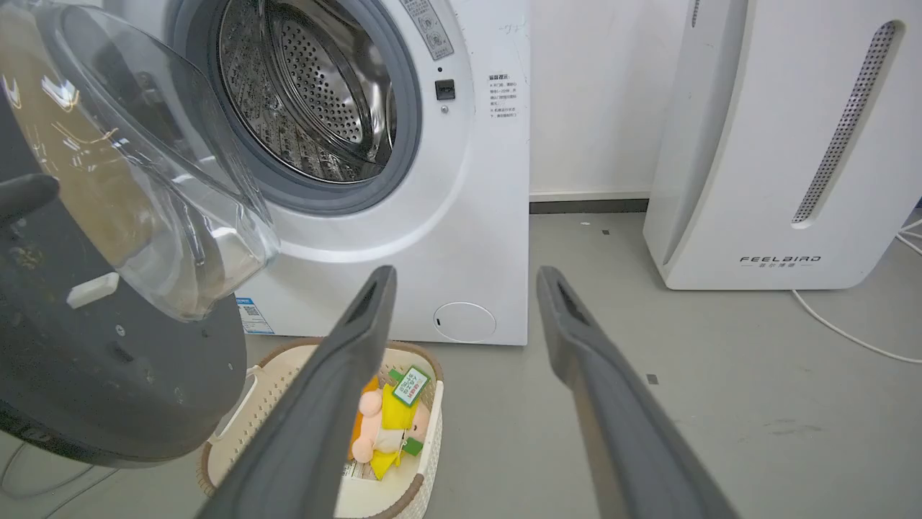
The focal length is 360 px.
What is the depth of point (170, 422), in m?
0.21
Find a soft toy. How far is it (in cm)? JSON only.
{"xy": [395, 422], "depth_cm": 50.8}
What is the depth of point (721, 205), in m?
0.60
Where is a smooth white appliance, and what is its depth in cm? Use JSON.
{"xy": [789, 181], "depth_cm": 55.4}
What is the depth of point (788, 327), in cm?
65.4
